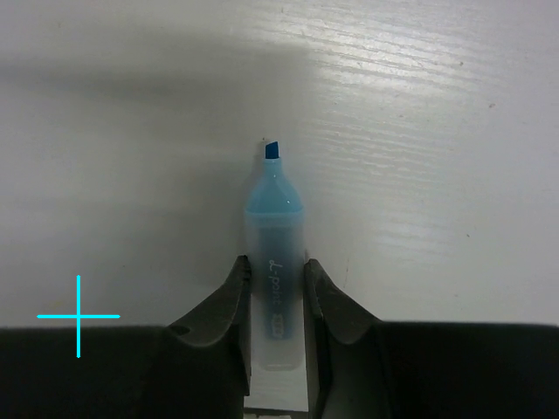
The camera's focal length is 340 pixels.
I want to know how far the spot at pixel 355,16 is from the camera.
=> 4.6in.
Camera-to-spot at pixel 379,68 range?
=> 4.9in.
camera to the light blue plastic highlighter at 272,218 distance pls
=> 5.1in.
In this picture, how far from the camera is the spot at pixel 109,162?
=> 5.3in.
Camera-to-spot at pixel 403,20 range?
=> 4.7in.
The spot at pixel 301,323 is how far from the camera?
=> 5.9in.
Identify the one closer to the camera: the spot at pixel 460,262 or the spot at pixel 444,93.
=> The spot at pixel 444,93.
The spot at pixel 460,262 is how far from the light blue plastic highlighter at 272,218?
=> 3.5in.
